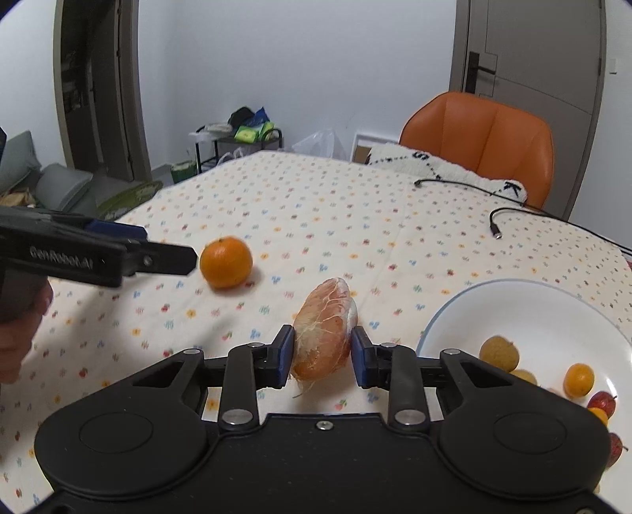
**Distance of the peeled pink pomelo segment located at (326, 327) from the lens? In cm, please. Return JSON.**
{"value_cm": 13.5}

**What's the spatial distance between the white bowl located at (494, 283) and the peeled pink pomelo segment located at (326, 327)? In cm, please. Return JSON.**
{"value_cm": 13.1}

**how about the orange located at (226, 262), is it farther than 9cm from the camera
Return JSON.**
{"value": true}

